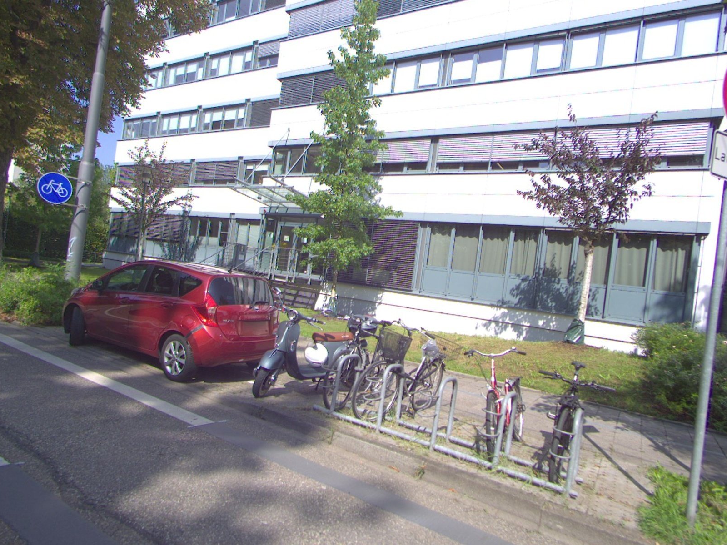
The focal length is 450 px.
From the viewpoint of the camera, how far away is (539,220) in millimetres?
14328

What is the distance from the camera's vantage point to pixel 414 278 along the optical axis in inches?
654

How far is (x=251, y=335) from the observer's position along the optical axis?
613 centimetres

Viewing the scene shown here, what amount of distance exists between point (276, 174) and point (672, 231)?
15522mm

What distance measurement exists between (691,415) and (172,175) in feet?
91.4

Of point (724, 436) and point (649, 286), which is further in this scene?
point (649, 286)

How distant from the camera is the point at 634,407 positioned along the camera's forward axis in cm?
735

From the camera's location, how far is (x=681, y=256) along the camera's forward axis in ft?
41.4

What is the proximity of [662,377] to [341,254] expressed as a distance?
885 centimetres

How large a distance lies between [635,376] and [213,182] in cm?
2340

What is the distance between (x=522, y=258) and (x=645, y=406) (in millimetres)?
7936

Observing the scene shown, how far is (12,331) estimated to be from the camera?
7.60 meters

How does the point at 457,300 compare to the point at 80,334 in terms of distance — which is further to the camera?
the point at 457,300

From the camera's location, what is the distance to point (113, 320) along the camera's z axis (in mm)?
6571

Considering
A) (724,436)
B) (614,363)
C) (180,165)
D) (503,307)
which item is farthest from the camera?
(180,165)

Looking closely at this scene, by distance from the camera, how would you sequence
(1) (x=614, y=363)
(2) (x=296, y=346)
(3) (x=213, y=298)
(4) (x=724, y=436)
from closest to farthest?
(2) (x=296, y=346)
(3) (x=213, y=298)
(4) (x=724, y=436)
(1) (x=614, y=363)

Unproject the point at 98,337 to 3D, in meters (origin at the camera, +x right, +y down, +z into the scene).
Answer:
(-4.10, 0.96, 6.91)

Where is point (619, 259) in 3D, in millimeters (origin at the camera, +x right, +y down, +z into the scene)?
(7636, -387, 13407)

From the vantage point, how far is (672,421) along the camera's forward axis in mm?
7001

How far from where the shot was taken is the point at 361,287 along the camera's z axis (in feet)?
58.2

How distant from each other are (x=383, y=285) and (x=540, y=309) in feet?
19.1

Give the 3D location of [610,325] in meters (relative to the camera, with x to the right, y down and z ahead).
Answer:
(7.26, 1.50, 13.12)

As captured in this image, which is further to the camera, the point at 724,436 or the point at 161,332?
the point at 724,436
